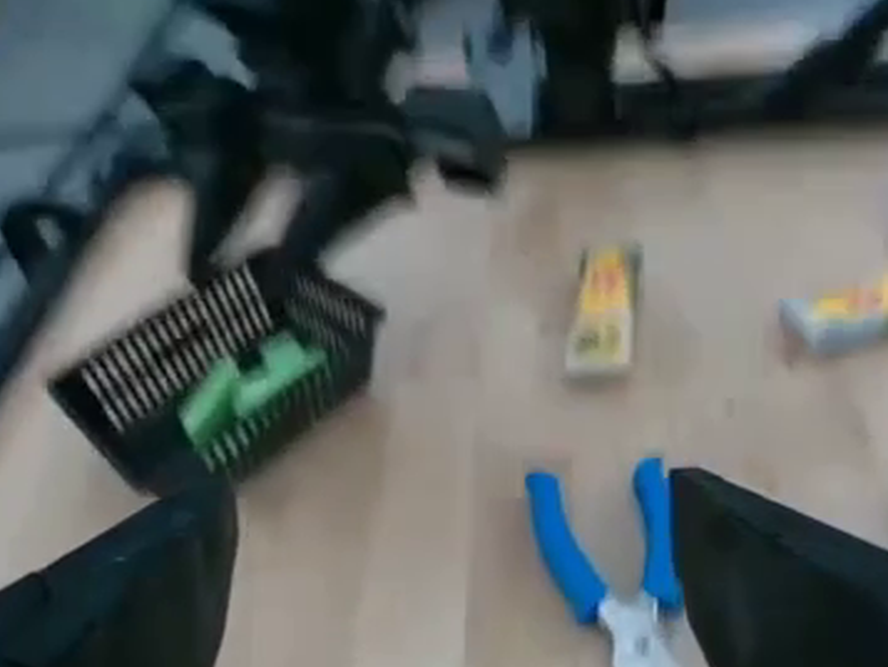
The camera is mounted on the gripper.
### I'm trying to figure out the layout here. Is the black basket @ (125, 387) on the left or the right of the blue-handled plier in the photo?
left

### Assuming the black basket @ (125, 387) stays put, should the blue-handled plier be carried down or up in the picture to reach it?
up

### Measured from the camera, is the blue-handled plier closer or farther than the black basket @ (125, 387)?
closer

